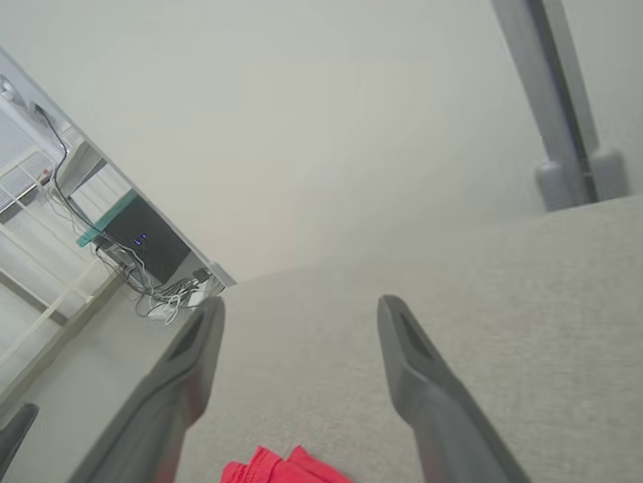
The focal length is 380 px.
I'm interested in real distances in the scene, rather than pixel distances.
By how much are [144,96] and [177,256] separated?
1540mm

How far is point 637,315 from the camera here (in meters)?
0.233

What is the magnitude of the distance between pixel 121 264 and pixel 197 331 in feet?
7.644

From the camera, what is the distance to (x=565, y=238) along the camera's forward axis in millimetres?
325

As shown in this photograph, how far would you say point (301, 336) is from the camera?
0.407 meters

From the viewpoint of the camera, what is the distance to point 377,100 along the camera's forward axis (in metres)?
0.663

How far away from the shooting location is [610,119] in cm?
54.9

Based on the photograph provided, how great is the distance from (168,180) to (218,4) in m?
0.529

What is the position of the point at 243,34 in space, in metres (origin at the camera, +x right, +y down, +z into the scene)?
(-0.136, -0.355, 0.674)

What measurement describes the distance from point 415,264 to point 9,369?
2.986m

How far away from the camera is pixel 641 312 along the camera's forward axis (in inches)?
9.17

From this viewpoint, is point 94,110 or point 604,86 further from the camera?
point 94,110

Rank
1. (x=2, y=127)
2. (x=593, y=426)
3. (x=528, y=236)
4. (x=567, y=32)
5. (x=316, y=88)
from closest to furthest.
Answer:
(x=593, y=426) → (x=528, y=236) → (x=567, y=32) → (x=316, y=88) → (x=2, y=127)

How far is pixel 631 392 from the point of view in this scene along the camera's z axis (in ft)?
0.657

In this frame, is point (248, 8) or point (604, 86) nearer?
point (604, 86)

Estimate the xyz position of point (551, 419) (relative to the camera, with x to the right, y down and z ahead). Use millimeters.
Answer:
(127, 98, 211)

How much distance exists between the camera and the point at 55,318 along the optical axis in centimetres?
250.7

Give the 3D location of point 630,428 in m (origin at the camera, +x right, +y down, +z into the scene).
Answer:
(0.153, 0.092, 0.187)

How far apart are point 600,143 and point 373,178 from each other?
14.06 inches

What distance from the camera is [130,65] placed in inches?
32.47

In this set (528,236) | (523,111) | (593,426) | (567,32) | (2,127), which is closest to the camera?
(593,426)

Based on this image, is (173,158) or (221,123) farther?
(173,158)

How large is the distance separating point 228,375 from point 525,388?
12.20 inches
